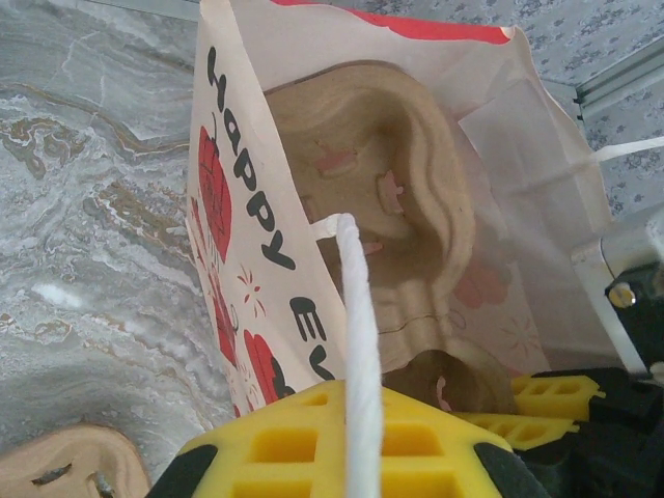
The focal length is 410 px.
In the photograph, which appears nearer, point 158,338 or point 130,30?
point 158,338

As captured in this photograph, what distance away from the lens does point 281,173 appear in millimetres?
111

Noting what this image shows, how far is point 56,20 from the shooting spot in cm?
33.3

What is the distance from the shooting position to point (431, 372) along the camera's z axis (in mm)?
184

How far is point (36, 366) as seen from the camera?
284 mm

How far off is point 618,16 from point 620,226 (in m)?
0.57

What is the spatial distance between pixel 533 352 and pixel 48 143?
36.8 centimetres

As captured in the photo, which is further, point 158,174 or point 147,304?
point 158,174

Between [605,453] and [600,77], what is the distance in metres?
0.71

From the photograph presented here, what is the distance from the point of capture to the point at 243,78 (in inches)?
4.60

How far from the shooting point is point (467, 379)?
17.1 centimetres

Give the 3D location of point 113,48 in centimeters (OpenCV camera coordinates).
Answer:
(-19.4, -17.4, 34.9)

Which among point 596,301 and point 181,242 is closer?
point 596,301

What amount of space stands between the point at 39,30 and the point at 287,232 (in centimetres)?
35.6

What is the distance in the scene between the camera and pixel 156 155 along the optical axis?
34.6 centimetres

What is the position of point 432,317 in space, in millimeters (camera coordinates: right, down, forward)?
(39, 28, 169)

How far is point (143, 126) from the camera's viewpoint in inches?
13.64
